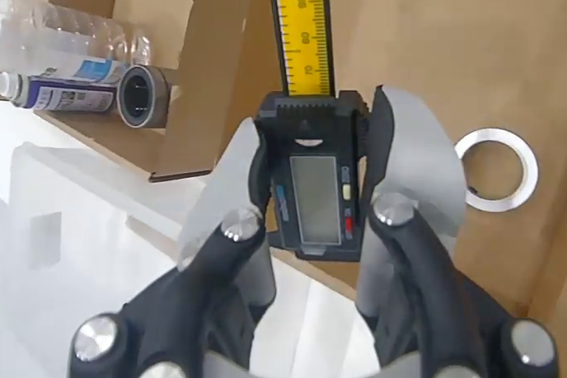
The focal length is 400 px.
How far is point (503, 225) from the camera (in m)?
0.238
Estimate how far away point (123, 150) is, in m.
0.343
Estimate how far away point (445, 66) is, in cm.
25.5
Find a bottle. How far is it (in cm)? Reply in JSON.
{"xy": [9, 32], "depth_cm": 29.4}
